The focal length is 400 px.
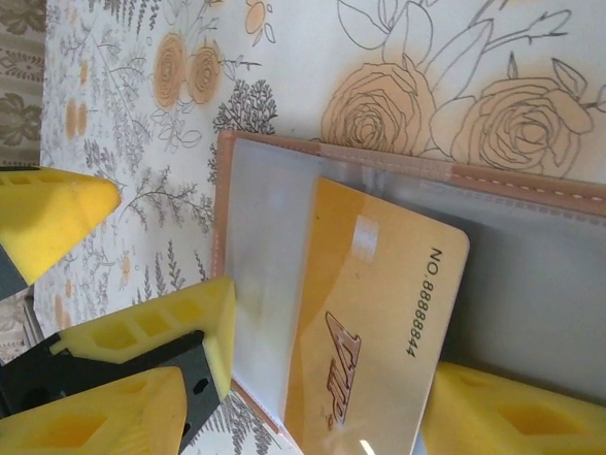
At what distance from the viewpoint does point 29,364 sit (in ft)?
0.327

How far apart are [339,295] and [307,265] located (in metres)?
0.016

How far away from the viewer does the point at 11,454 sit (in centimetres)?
5.8

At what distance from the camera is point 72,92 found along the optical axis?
373mm

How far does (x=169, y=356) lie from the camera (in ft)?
0.357

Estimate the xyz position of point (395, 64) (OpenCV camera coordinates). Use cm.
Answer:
(2.5, -4.5, 11.1)

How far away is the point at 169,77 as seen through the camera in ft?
0.714

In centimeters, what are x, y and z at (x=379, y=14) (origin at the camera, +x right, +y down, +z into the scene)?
(2.2, -6.1, 11.5)

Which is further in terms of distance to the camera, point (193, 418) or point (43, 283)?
point (43, 283)

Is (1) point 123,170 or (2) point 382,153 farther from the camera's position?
(1) point 123,170

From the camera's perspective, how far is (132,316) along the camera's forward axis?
119mm

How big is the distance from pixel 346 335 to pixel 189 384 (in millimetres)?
50

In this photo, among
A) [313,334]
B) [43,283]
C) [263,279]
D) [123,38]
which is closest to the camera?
[313,334]

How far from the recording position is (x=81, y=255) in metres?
0.353

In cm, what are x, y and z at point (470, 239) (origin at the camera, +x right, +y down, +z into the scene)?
(3.8, 0.3, 9.2)

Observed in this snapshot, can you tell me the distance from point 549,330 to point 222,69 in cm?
15.8

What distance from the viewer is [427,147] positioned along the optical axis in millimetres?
105

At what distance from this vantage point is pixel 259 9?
0.516ft

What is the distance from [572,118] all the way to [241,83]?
12.3cm

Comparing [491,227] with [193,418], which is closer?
[491,227]

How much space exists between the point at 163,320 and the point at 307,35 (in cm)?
10.5

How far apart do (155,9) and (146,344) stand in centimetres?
20.2

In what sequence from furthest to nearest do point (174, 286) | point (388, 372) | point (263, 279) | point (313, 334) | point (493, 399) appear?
point (174, 286) → point (263, 279) → point (313, 334) → point (388, 372) → point (493, 399)
